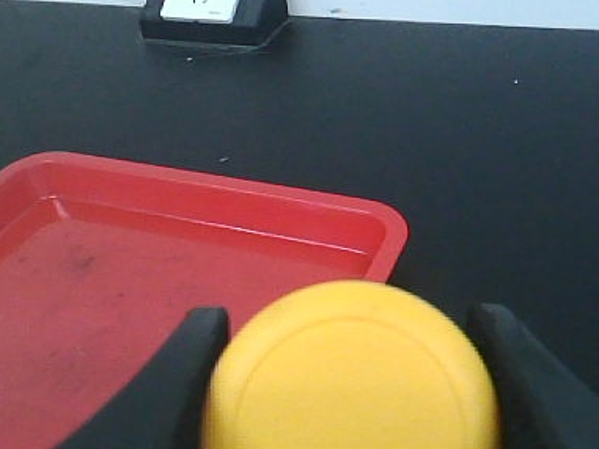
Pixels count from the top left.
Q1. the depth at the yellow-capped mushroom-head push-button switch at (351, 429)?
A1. approx. 8.8 centimeters

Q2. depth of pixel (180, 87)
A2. approx. 78.3 centimeters

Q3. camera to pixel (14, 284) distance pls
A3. approx. 55.6 centimeters

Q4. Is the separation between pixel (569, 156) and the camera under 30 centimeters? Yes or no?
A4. no

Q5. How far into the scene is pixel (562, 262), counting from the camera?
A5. approx. 51.2 centimeters

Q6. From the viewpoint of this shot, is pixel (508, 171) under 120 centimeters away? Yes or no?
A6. yes

